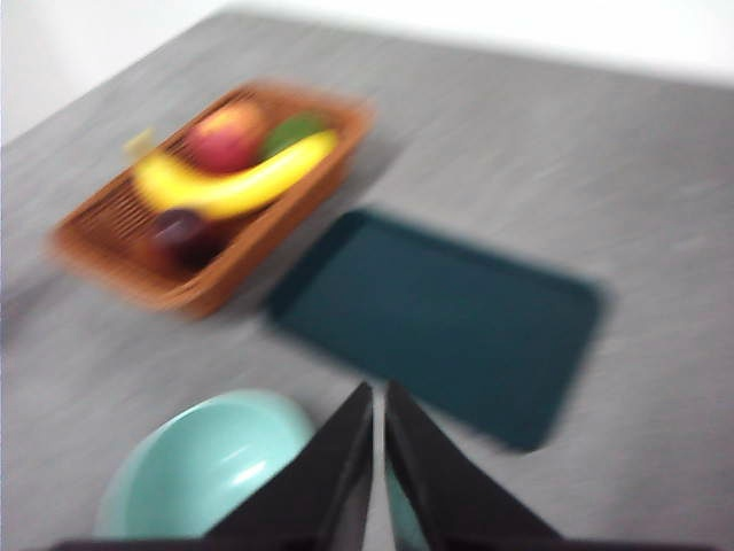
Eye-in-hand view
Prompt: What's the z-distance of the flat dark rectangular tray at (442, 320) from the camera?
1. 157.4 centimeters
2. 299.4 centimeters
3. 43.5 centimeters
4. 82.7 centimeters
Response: 3

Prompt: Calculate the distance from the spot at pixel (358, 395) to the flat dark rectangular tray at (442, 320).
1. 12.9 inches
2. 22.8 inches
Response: 1

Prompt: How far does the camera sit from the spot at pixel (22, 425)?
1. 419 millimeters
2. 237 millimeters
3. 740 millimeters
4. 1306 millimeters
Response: 1

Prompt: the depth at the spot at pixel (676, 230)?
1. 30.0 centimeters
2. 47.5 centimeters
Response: 2

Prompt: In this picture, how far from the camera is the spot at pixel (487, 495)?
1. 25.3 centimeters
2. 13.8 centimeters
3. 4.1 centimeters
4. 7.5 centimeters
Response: 4

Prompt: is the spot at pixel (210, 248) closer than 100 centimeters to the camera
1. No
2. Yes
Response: 2

